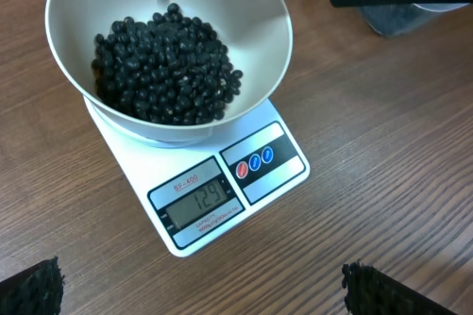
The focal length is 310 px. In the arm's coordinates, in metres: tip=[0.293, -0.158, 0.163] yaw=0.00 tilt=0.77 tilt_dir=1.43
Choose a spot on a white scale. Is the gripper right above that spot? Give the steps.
White scale: pixel (205, 183)
Spot straight below the gripper: (182, 270)
Gap right in the image ≈ 0.015 m
Gap up in the image ≈ 0.073 m
Image right, in the arm's axes = (cos(yaw), sin(yaw)) = (cos(0.00), sin(0.00)) = (1.000, 0.000)
Image up, in the arm's axes = (-sin(yaw), cos(yaw)) = (0.000, 1.000)
Move = gap right * image right + gap up * image up = 0.015 * (1.000, 0.000) + 0.073 * (0.000, 1.000) = (0.015, 0.073) m
New position = tip + move = (0.293, -0.158) + (0.015, 0.073) = (0.308, -0.085) m
Distance to move = sqrt(0.015^2 + 0.073^2) = 0.075 m
Lined up (within 0.02 m)? 0.075 >= 0.02, so no
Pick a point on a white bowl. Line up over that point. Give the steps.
White bowl: pixel (251, 24)
Spot straight below the gripper: (182, 270)
Gap right in the image ≈ 0.047 m
Gap up in the image ≈ 0.200 m
Image right, in the arm's axes = (cos(yaw), sin(yaw)) = (cos(0.00), sin(0.00)) = (1.000, 0.000)
Image up, in the arm's axes = (-sin(yaw), cos(yaw)) = (0.000, 1.000)
Move = gap right * image right + gap up * image up = 0.047 * (1.000, 0.000) + 0.200 * (0.000, 1.000) = (0.047, 0.200) m
New position = tip + move = (0.293, -0.158) + (0.047, 0.200) = (0.340, 0.042) m
Distance to move = sqrt(0.047^2 + 0.200^2) = 0.205 m
Lined up to begin with (within 0.02 m)? 0.205 >= 0.02, so no
